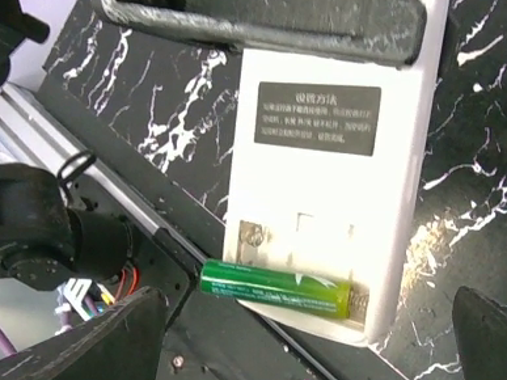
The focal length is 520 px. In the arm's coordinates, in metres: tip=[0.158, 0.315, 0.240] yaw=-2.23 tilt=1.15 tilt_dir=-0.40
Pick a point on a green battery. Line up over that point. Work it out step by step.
Green battery: pixel (309, 294)
Going straight down, the gripper lands at: (310, 304)
Gap right in the image ≈ 0.005 m
Gap up in the image ≈ 0.001 m
Image right, in the arm's axes = (cos(yaw), sin(yaw)) = (cos(-2.23), sin(-2.23)) = (-0.612, -0.790)
Image up, in the arm's axes = (-sin(yaw), cos(yaw)) = (0.790, -0.612)
Move = gap right × image right + gap up × image up = 0.005 × (-0.612, -0.790) + 0.001 × (0.790, -0.612) = (-0.002, -0.005) m
New position = tip + move = (0.158, 0.315) + (-0.002, -0.005) = (0.156, 0.310) m
Distance to move = √((-0.002)² + (-0.005)²) = 0.005 m
Lined up before the move (within 0.02 m)? 0.005 < 0.02, so yes
